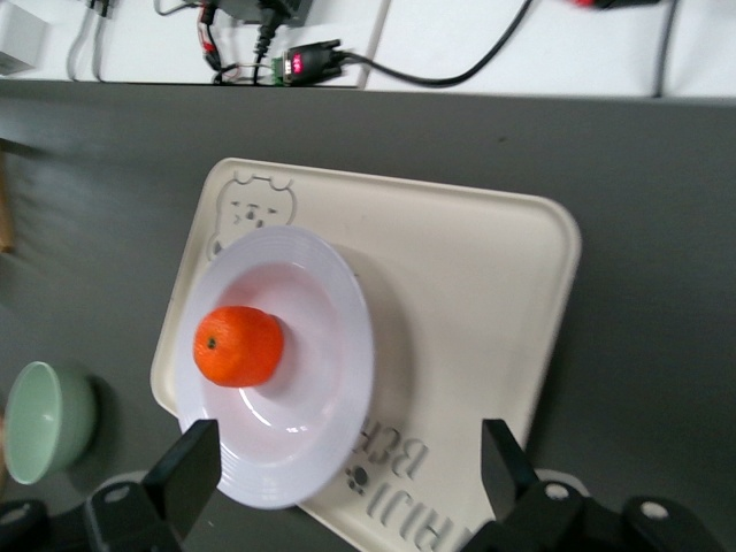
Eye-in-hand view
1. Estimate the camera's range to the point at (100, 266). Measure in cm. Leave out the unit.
59.7
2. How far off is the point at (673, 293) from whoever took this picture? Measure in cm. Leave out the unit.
24.8
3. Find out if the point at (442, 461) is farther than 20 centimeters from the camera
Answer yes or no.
yes
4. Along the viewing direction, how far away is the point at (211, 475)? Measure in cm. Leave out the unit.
14.3
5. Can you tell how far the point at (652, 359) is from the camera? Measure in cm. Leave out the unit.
24.8
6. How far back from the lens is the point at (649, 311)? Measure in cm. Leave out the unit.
25.3
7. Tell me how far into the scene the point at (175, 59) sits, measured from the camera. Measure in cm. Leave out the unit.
59.8
